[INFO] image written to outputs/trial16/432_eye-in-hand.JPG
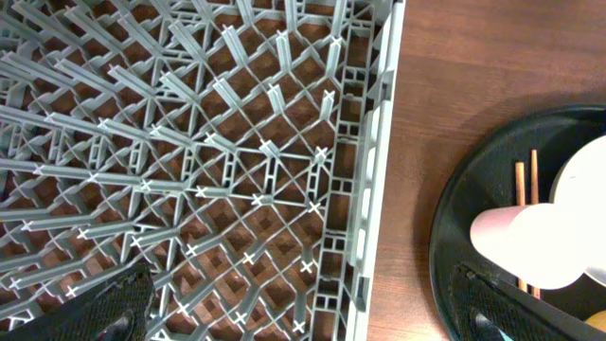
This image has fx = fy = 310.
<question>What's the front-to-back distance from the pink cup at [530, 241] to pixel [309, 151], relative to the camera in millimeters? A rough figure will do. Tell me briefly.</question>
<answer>91 millimetres farther.</answer>
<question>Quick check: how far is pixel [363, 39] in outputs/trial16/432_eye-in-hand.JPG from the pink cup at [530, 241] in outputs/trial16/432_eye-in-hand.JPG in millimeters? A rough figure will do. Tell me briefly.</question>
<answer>About 285 millimetres, straight-line.</answer>
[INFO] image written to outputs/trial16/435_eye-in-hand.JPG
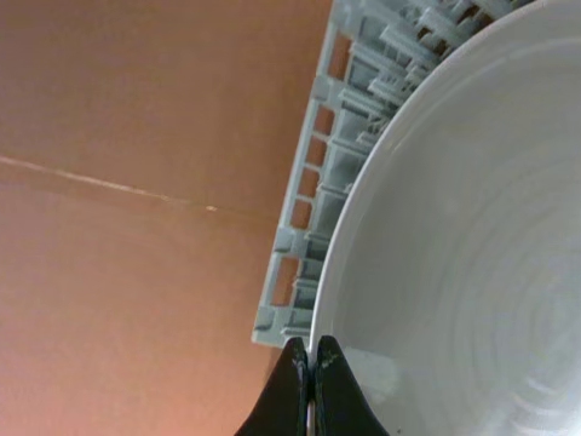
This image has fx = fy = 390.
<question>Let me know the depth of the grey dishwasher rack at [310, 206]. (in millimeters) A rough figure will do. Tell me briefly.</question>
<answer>Close to 476 millimetres.</answer>
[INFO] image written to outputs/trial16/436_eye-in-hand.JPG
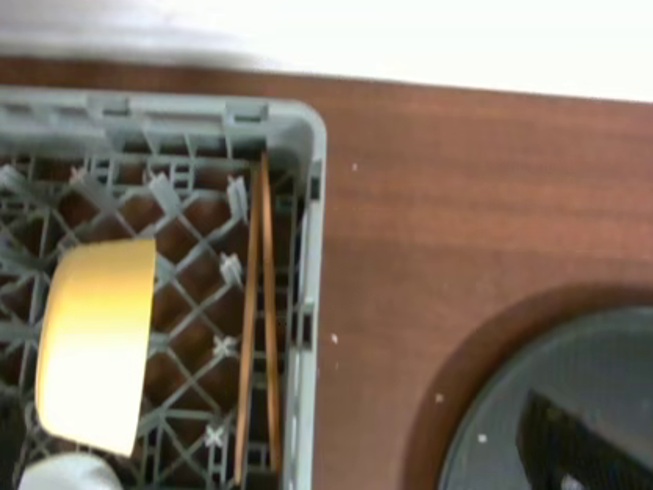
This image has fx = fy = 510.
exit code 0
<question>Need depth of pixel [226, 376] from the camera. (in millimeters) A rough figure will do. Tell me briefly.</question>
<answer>The depth is 388 millimetres.</answer>
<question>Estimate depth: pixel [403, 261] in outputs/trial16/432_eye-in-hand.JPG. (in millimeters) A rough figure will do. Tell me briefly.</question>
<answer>Close to 368 millimetres.</answer>
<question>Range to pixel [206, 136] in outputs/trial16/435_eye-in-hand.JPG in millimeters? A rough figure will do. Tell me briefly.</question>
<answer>Roughly 541 millimetres from the viewpoint.</answer>
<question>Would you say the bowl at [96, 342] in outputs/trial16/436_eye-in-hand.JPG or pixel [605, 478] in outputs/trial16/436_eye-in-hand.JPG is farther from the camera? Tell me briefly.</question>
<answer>It's the bowl at [96, 342] in outputs/trial16/436_eye-in-hand.JPG.</answer>
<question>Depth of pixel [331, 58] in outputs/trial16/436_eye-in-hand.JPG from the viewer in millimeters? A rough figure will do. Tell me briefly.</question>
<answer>438 millimetres.</answer>
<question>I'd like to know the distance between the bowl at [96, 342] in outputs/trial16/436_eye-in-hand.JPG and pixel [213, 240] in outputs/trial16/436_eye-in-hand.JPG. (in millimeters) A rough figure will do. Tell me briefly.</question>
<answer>I'd say 181 millimetres.</answer>
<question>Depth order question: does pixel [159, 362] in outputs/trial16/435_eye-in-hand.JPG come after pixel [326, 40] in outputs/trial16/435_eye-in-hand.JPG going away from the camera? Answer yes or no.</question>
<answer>Yes.</answer>
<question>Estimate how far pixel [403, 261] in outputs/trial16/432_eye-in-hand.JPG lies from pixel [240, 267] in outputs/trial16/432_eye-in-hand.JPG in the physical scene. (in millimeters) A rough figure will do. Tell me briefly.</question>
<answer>I get 193 millimetres.</answer>
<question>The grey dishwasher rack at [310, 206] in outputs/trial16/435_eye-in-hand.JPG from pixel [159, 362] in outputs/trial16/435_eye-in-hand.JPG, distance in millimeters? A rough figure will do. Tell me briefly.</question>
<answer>Somewhere around 301 millimetres.</answer>
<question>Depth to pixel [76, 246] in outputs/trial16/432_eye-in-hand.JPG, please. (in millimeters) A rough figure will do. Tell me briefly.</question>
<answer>It's 362 millimetres away.</answer>
